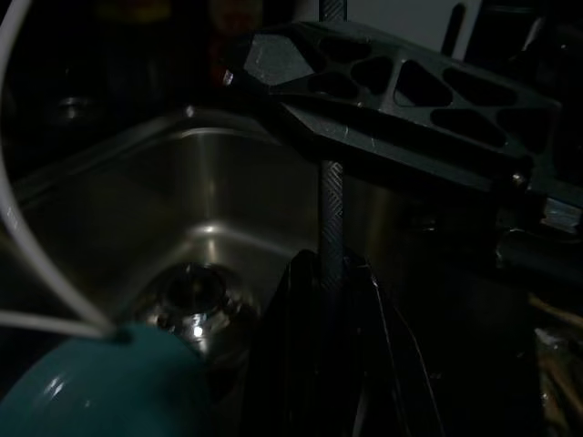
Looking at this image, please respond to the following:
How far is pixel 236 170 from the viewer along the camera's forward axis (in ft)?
1.72

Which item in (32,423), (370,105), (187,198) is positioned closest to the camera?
(370,105)

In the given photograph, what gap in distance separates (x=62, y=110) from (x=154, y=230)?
188mm

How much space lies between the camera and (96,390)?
0.37 metres

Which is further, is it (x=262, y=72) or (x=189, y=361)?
(x=189, y=361)

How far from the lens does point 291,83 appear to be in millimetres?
79

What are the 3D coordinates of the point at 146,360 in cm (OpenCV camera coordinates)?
(-15.9, 15.4, 39.9)

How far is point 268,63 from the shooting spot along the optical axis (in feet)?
0.27

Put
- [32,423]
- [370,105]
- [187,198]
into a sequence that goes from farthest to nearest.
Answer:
1. [187,198]
2. [32,423]
3. [370,105]

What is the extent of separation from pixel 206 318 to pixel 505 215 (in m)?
0.40

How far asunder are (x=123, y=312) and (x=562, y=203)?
475mm

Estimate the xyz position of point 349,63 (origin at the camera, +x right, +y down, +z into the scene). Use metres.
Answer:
(0.012, -0.034, 0.081)

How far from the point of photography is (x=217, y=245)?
54.4 cm

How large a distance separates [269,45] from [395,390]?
0.07 m

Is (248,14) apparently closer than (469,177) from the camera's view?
No

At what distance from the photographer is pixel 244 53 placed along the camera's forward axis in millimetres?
82

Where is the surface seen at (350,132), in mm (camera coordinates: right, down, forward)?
(12, -18, 80)

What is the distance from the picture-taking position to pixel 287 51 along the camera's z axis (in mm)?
84

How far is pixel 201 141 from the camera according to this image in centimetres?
50.7

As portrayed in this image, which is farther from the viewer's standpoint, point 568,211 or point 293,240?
point 293,240

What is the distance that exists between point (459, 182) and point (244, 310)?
408 millimetres

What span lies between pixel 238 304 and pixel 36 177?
0.26 m

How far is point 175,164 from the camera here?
19.27 inches
